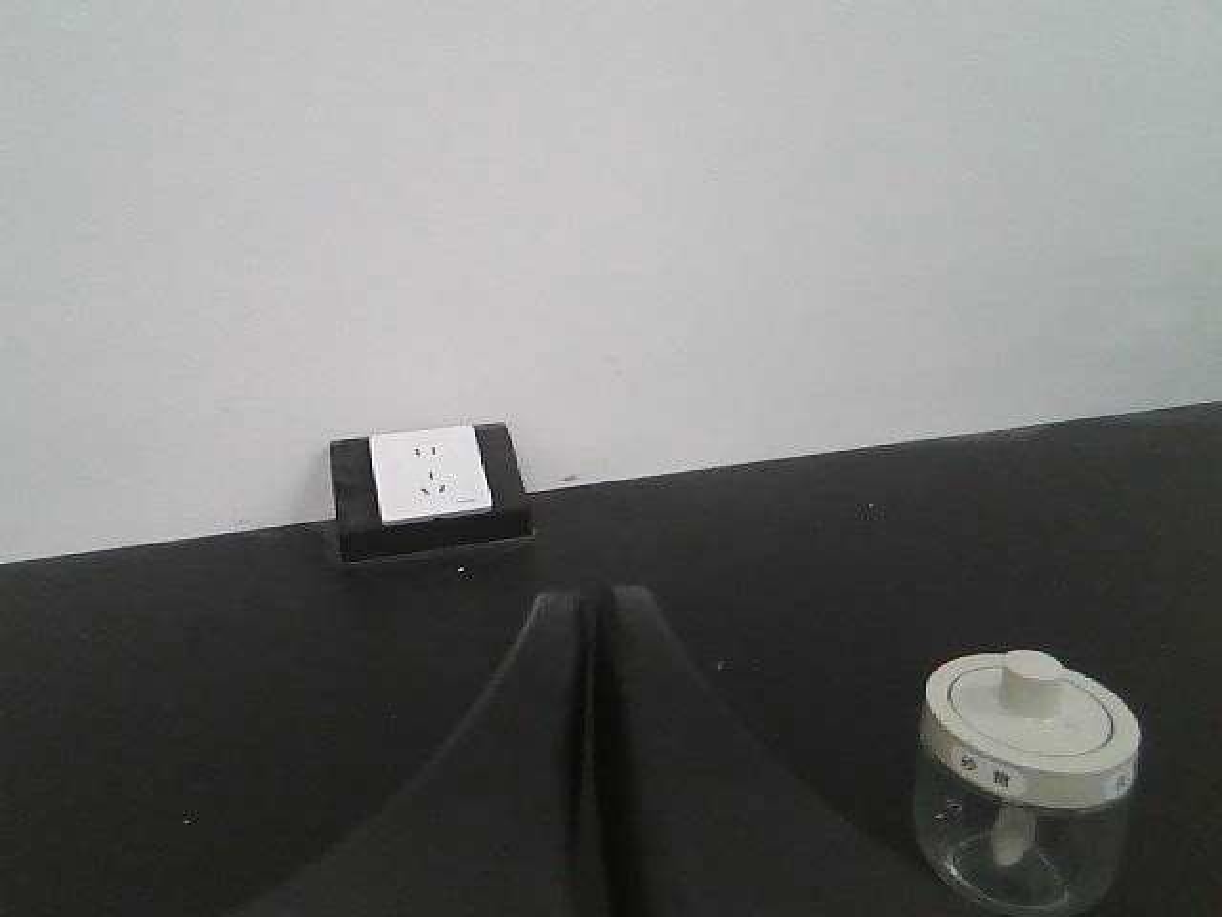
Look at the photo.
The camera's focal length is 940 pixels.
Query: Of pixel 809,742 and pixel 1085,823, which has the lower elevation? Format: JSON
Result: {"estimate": "pixel 809,742"}
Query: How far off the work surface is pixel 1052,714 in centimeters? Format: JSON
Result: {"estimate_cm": 8.5}
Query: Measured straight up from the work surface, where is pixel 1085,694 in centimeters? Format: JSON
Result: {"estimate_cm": 8.2}
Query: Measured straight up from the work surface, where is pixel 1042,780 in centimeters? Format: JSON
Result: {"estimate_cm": 7.6}
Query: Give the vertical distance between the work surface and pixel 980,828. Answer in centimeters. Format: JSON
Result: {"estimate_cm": 4.5}
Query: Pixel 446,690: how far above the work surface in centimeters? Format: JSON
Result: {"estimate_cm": 0.0}
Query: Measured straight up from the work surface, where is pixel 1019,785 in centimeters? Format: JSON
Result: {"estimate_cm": 7.2}
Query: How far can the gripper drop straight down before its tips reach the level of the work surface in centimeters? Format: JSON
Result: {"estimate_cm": 25.0}
